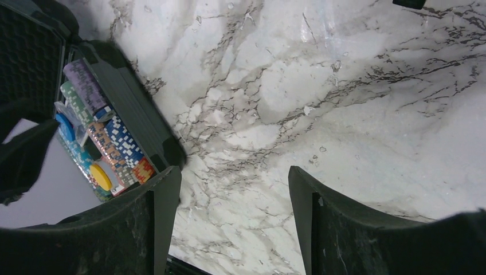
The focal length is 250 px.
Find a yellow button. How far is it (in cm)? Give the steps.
Position in the image: (98, 174)
Edge pixels: (93, 164), (109, 189)
Size in pixels = √((109 − 93)² + (189 − 164)²) = 30 px
True size ≈ 4.8 cm
Distance from the camera = focal length × true size / size in pixels = 250 × 4.8 / 30 = 40.0 cm
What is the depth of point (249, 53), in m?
0.219
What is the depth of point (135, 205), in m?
0.088
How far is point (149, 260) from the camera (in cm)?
9.9
